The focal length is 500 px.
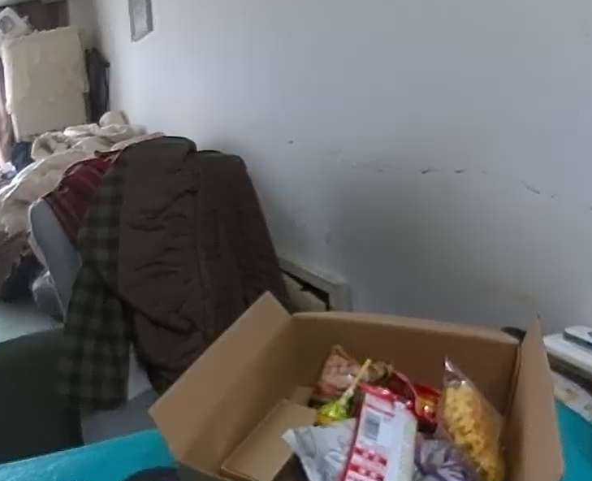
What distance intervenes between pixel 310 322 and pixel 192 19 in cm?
133.7

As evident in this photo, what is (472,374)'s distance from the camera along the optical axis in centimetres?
45.8

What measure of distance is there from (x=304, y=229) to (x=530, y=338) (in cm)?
81.0

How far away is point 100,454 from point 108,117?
239.3 centimetres

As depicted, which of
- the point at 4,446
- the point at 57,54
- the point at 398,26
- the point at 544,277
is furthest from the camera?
the point at 57,54

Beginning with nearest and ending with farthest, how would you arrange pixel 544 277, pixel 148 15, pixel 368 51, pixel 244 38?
1. pixel 544 277
2. pixel 368 51
3. pixel 244 38
4. pixel 148 15

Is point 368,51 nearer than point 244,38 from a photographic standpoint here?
Yes

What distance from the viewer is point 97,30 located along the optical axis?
2.791 meters

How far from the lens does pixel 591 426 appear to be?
429 millimetres

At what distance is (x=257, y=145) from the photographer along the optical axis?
4.266 ft

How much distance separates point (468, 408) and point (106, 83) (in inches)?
116.07

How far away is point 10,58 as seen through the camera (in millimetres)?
2524

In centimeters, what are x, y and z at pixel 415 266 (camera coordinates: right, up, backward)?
(21.0, -4.1, -86.6)

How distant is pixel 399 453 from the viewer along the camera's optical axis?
1.156ft

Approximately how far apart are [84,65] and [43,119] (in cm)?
40.3

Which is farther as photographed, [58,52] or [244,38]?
[58,52]

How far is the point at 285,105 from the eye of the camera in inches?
44.91

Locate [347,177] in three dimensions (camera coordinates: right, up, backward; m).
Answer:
(0.100, 0.127, -0.992)

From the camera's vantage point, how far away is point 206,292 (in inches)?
37.46

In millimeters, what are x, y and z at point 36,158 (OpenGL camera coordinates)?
(-1201, 441, -2116)

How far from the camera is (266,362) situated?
1.487 feet

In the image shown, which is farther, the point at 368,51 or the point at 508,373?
the point at 368,51

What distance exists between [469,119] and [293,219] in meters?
0.594
